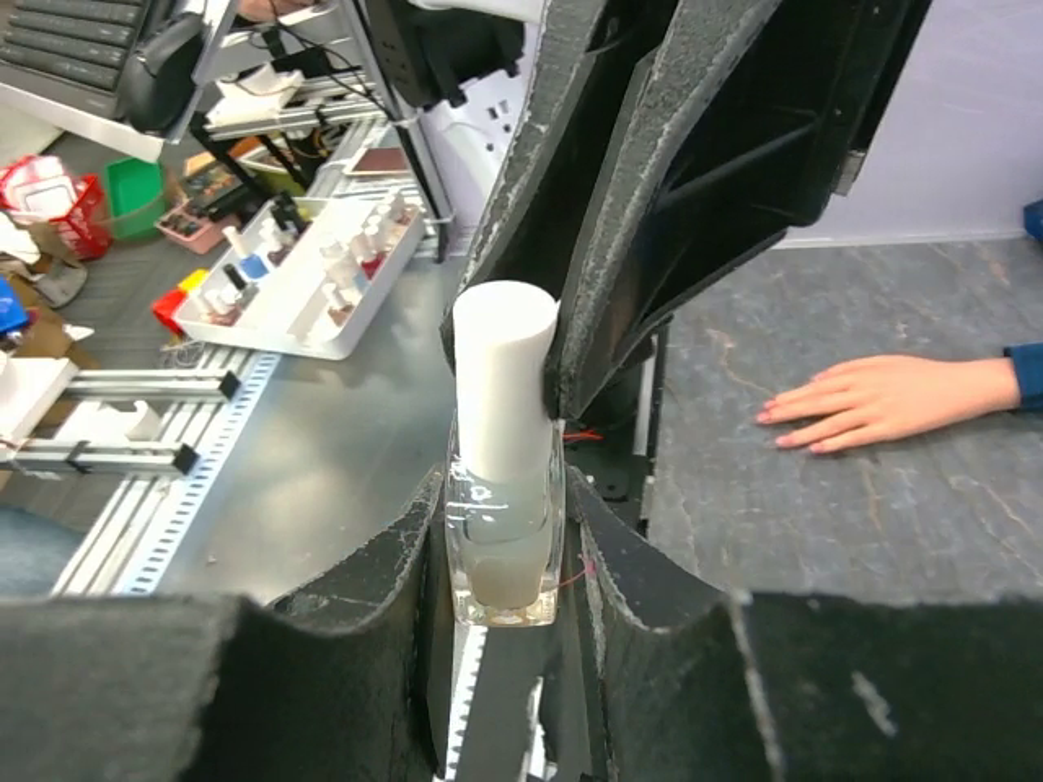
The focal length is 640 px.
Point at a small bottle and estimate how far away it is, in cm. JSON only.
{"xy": [343, 267], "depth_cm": 76.4}
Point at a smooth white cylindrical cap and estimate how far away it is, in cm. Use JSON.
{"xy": [506, 318], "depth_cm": 9.2}
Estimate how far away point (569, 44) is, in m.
0.100
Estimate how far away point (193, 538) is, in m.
0.658
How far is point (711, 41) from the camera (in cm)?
9.3
